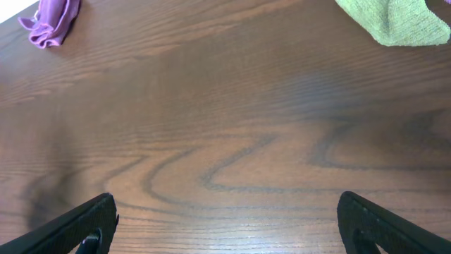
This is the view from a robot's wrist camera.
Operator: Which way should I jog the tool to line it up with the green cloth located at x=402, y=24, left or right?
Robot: right
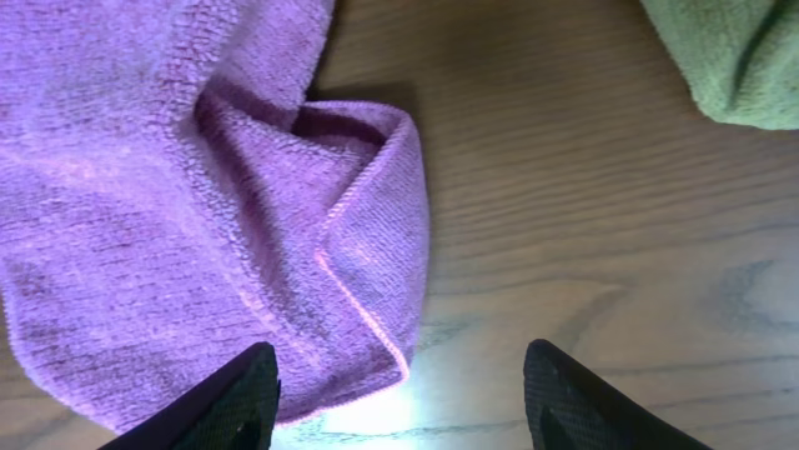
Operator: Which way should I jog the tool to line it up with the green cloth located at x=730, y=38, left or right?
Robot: right
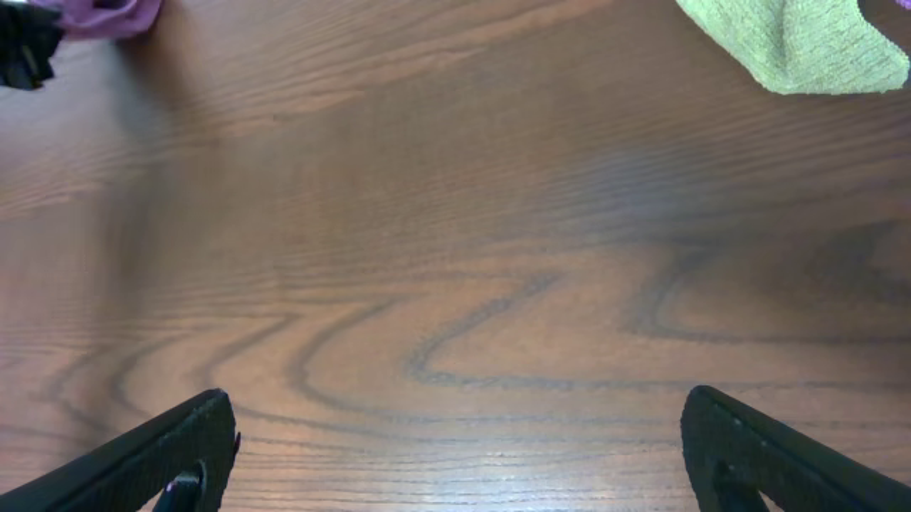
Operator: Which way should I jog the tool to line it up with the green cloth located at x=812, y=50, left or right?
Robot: right
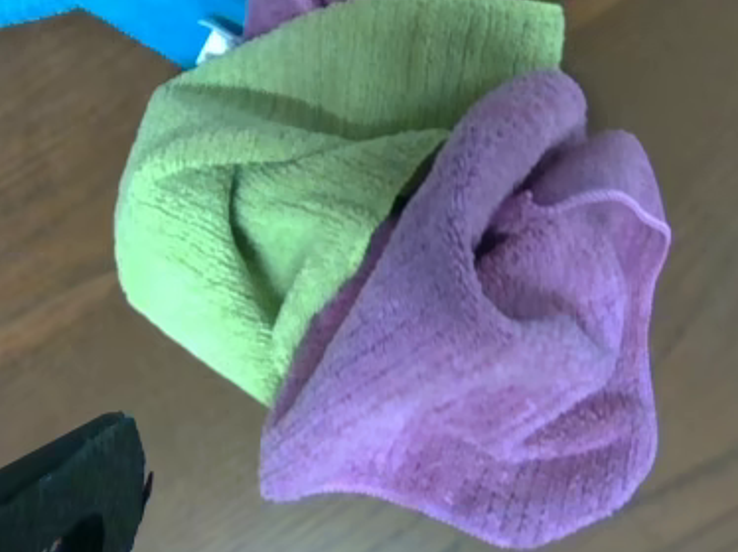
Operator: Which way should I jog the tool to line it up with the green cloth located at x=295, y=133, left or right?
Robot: left
